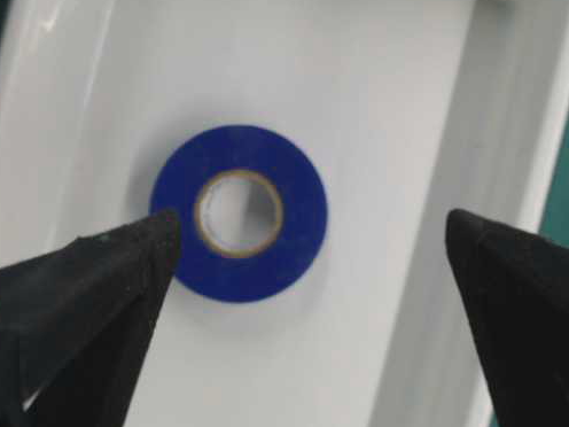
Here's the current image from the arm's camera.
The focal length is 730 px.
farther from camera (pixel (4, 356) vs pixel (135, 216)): pixel (135, 216)
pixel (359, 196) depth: 0.320m
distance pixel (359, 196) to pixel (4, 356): 0.241m
